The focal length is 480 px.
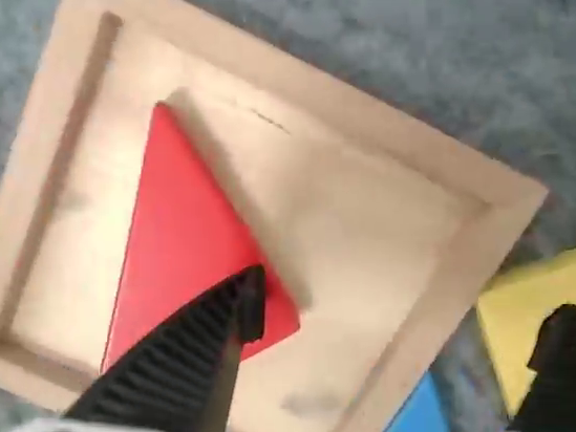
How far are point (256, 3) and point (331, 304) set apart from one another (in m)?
0.086

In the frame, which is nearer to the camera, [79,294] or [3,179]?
[3,179]

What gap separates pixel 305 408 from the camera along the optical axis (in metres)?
0.156

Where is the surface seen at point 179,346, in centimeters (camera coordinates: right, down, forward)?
(-2.2, 2.6, 9.7)

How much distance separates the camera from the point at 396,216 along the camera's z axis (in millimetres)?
132

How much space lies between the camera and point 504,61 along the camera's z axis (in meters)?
0.120

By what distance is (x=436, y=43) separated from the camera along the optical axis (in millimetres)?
120

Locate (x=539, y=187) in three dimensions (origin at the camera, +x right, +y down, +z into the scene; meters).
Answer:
(0.063, -0.007, 0.120)

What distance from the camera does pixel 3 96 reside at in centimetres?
13.6

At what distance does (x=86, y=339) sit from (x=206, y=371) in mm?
79

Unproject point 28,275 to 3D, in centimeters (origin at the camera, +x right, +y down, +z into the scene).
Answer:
(-7.9, 1.8, 14.7)

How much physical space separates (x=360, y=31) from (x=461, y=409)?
0.387 ft

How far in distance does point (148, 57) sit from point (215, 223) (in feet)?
0.153

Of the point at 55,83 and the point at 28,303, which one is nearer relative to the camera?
the point at 55,83

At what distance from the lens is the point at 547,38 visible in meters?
0.117

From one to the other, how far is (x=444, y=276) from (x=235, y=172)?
65mm

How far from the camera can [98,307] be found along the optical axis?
14.9 cm

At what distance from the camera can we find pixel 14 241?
5.28 inches

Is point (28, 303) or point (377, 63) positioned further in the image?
point (28, 303)

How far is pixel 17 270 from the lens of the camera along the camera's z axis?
13.9 centimetres

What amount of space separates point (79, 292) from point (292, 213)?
2.80 inches
